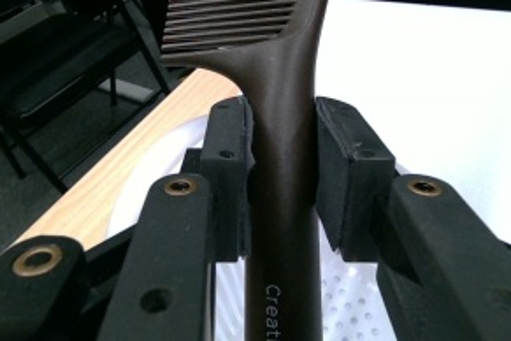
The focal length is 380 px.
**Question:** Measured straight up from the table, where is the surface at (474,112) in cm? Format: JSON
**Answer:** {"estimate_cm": 0.0}

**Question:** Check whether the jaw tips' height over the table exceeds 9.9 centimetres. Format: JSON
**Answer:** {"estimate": true}

